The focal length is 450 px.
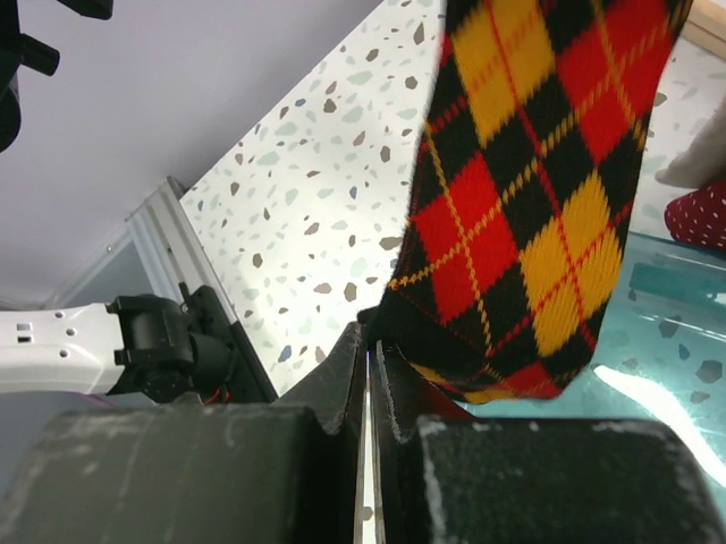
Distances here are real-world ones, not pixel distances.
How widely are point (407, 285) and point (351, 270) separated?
35.1cm

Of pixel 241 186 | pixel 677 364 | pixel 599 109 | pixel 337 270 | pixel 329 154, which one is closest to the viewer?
pixel 599 109

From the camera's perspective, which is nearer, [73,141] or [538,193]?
[538,193]

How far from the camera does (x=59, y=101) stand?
1.635 ft

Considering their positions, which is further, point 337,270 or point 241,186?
point 241,186

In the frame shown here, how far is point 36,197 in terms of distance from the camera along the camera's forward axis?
22.24 inches

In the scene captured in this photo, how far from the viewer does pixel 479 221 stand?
0.13m

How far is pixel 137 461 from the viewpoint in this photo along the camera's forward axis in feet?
0.10

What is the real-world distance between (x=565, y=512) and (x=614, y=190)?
128 millimetres

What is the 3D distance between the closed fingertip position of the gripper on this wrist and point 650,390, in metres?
0.30

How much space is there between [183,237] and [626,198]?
0.57 metres

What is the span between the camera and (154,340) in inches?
15.16

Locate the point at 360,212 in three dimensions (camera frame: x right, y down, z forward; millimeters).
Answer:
(-13, -74, 495)

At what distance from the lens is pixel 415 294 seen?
0.13 meters

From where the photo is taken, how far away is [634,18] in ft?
0.40

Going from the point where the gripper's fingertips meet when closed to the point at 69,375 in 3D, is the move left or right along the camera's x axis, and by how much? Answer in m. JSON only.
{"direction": "left", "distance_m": 0.232}

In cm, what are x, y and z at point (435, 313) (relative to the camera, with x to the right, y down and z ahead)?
(1.9, 1.0, 13.5)

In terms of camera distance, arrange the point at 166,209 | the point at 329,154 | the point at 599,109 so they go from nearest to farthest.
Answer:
the point at 599,109 → the point at 329,154 → the point at 166,209

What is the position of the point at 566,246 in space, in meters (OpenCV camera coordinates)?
(0.060, -0.010, 0.138)

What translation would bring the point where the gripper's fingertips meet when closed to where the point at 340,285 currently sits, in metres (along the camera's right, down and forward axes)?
(-0.032, -0.011, 0.332)

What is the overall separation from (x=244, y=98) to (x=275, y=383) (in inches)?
15.31

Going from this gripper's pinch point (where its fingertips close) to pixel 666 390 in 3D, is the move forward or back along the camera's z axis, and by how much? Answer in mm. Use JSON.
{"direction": "forward", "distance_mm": 188}

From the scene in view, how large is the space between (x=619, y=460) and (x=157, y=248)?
662mm

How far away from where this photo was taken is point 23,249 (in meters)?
0.61

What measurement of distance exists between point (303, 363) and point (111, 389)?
0.18 m

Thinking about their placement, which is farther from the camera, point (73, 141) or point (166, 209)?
point (166, 209)

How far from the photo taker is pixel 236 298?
0.54 meters
